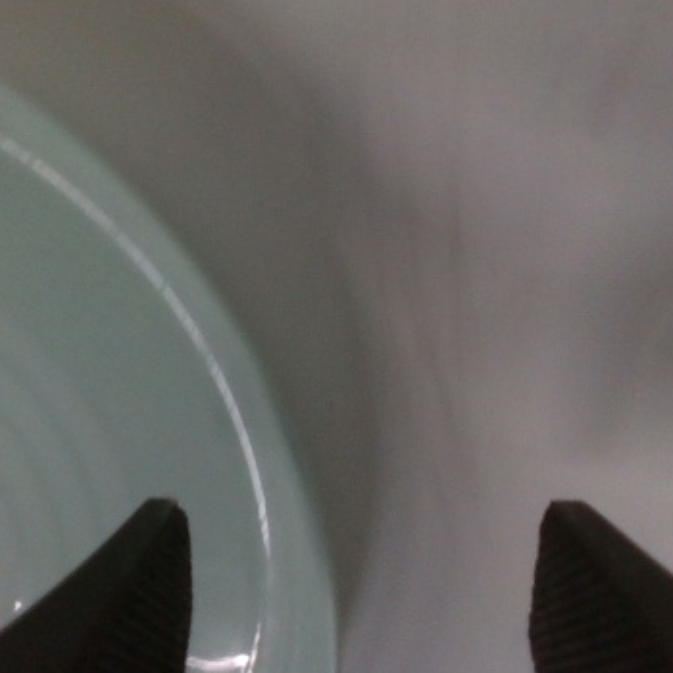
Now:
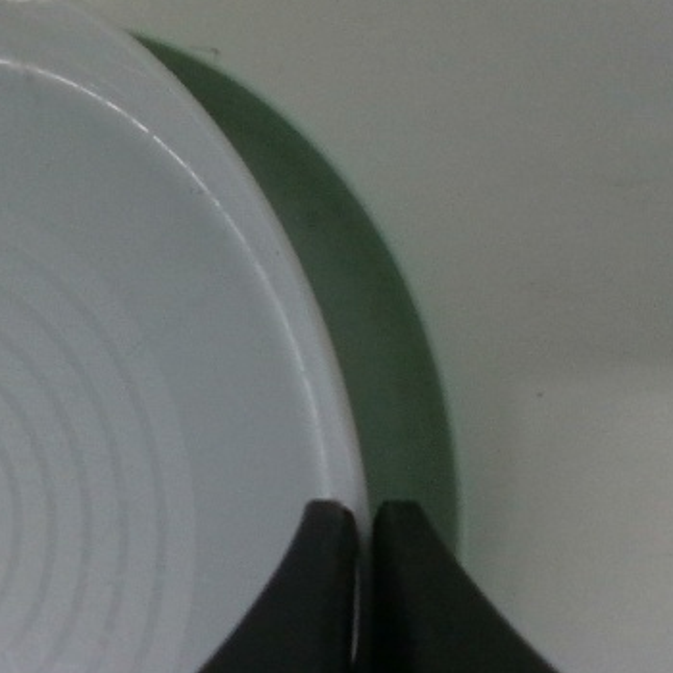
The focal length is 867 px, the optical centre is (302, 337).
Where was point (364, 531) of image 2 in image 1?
on the gripper
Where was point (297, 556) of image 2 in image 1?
on the gripper
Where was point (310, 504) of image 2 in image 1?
on the gripper
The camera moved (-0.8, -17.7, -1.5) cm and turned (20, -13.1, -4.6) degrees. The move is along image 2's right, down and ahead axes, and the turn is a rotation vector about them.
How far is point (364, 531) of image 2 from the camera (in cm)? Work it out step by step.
In image 1: it moves with the camera, so can't triangulate
Estimated depth ≈ 14.6 cm
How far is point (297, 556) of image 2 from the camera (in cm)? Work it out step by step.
In image 1: it moves with the camera, so can't triangulate
Estimated depth ≈ 9.8 cm
